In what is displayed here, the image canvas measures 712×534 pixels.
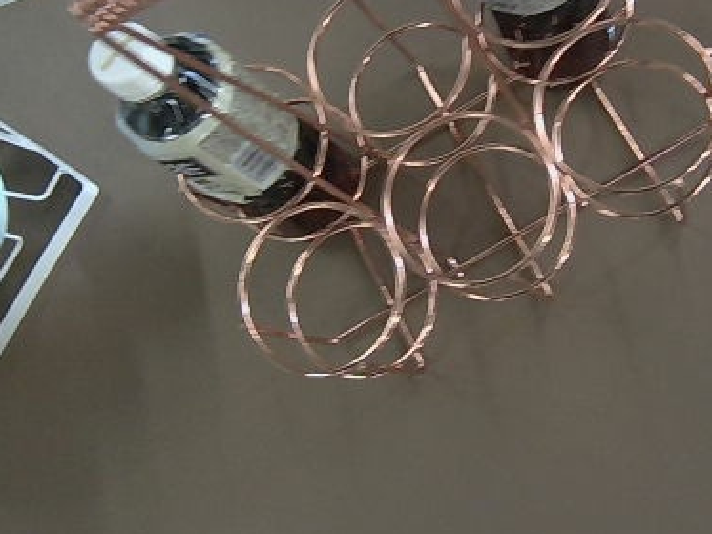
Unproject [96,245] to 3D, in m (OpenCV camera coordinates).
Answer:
(-0.178, -0.016, 0.639)

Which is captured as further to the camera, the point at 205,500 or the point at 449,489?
the point at 205,500

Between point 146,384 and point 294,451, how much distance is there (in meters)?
0.116

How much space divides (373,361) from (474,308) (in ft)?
0.240

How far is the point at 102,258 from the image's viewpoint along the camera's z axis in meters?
0.637

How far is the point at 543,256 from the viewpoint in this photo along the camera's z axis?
1.732 ft

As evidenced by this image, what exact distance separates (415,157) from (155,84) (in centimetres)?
20.2

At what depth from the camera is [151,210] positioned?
625mm

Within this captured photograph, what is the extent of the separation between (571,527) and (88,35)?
0.471m

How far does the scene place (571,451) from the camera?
51.5 cm

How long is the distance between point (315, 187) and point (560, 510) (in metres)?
0.233

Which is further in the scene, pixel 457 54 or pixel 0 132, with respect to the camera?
pixel 0 132

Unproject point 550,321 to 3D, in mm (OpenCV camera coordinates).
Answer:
(116, 33, 524)

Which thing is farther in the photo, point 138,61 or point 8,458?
point 8,458

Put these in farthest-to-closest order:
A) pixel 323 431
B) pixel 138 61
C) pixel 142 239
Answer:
pixel 142 239 > pixel 323 431 > pixel 138 61

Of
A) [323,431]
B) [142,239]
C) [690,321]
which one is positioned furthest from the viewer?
[142,239]

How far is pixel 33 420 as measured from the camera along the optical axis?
0.648m

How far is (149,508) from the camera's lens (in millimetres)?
611

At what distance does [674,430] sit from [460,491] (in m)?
0.131

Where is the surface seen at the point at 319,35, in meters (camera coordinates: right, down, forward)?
(-0.024, -0.152, 0.579)

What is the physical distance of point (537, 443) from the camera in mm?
522

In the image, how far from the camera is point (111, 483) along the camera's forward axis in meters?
0.623

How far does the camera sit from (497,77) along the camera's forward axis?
53.6cm
